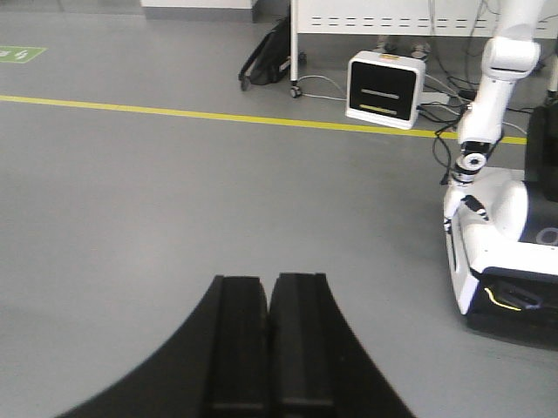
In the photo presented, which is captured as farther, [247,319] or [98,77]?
[98,77]

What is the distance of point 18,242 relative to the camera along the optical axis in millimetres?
1686

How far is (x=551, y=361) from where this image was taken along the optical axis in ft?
3.872

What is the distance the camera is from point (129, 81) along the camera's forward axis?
2756 mm

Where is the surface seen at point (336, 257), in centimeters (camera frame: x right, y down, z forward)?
(24.6, 23.8, 152.1)

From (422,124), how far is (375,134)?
0.816 ft

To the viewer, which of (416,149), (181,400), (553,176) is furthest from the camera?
(416,149)

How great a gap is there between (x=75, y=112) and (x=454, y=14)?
2.087m

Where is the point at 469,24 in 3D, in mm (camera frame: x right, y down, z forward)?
(985, -809, 2108)

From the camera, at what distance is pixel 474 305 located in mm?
1193

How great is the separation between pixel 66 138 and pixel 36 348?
4.146 feet

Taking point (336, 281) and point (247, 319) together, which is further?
point (336, 281)

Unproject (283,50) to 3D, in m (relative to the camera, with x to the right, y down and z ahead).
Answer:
(0.092, -0.798, 2.456)

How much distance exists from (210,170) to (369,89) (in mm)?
874

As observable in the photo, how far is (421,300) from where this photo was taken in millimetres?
1357

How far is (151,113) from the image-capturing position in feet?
7.930

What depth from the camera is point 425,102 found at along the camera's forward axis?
2.260 meters

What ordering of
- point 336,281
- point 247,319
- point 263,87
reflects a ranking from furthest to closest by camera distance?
point 263,87 → point 336,281 → point 247,319

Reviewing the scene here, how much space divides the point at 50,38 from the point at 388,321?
3.414 meters

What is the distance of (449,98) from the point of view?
227.9 centimetres

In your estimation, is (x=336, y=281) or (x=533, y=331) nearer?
(x=533, y=331)

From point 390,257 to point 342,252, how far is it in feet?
0.541

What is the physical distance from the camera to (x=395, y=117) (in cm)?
212.5
